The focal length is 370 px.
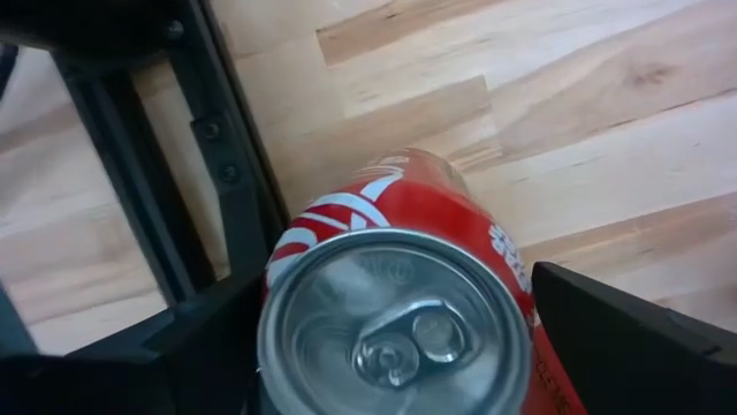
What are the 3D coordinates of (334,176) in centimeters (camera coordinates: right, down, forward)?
(-1.9, -1.8, 19.4)

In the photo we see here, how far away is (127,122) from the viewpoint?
0.18 m

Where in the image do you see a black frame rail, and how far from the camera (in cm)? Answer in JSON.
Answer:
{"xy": [137, 173], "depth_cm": 18.3}

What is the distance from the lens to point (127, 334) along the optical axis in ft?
0.20

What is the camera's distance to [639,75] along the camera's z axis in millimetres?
169

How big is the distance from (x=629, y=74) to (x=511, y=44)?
56 millimetres

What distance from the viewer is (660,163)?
17.9 cm

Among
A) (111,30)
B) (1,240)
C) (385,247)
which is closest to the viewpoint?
(385,247)

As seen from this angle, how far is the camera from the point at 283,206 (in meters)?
0.20

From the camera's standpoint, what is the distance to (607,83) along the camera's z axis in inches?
6.74

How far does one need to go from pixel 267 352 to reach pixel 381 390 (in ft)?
0.09

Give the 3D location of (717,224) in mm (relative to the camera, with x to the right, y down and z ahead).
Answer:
(172, 7, 184)

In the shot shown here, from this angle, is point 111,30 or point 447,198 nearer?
point 447,198

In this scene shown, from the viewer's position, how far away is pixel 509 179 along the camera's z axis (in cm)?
18.7

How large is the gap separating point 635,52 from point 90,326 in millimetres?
332

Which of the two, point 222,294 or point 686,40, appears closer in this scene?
point 222,294

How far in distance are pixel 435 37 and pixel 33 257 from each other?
0.848ft

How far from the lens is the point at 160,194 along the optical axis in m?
0.19
